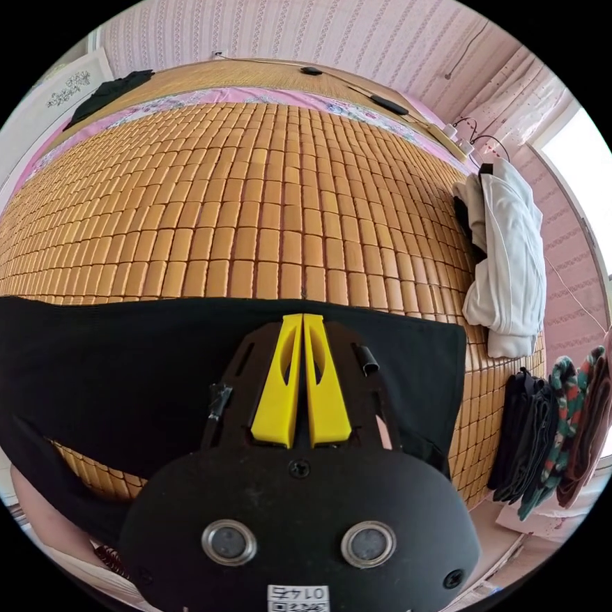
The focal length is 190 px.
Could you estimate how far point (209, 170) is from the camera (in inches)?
8.05

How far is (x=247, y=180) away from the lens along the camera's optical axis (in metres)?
0.212

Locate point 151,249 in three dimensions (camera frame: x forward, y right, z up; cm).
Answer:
(16.5, -16.3, 6.2)

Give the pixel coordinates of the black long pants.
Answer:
[139, 364]

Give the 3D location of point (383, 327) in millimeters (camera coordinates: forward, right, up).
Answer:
(188, 78, -22)

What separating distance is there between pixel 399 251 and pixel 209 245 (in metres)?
0.221

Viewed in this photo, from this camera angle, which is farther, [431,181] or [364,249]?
[431,181]

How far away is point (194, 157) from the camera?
0.207 metres

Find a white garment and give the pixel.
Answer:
(505, 266)

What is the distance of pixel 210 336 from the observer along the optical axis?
0.147 meters

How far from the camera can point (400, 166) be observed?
295mm

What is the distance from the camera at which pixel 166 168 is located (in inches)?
7.67

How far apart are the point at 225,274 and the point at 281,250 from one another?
0.196ft

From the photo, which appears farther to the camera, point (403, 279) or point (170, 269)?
point (403, 279)

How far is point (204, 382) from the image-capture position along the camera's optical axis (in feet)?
0.447

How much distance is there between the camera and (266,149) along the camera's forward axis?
23.7cm

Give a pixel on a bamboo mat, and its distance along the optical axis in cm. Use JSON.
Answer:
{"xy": [258, 205], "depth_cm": 20.1}

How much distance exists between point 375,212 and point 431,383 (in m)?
0.222

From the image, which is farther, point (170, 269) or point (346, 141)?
point (346, 141)

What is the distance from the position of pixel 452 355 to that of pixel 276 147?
1.241 feet
